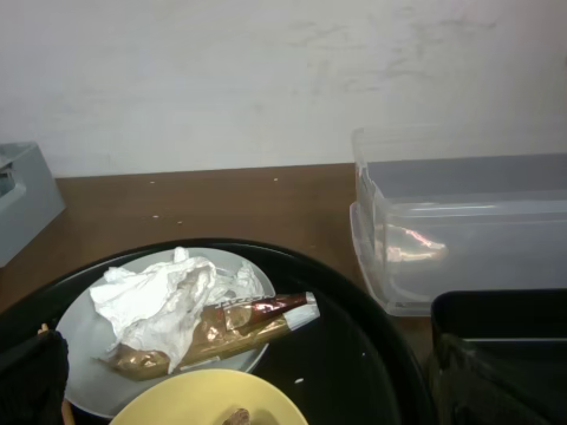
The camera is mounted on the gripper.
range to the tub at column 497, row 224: 29 centimetres
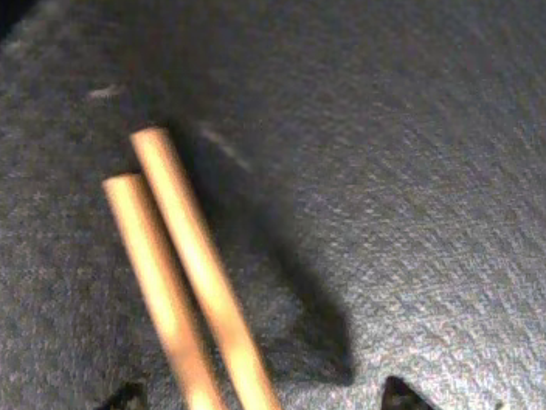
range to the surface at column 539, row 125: 10 centimetres
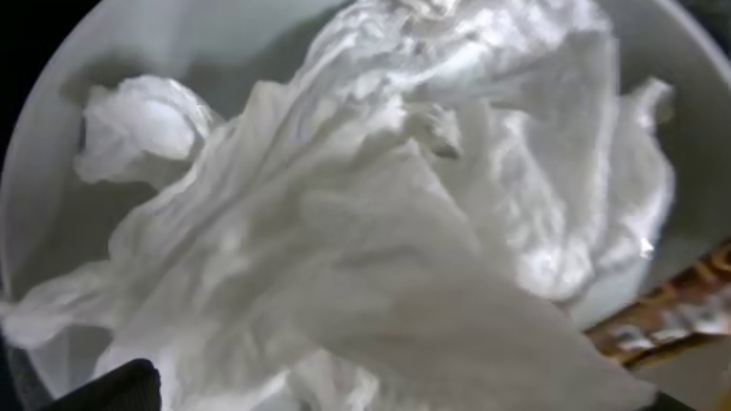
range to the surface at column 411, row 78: 10 centimetres
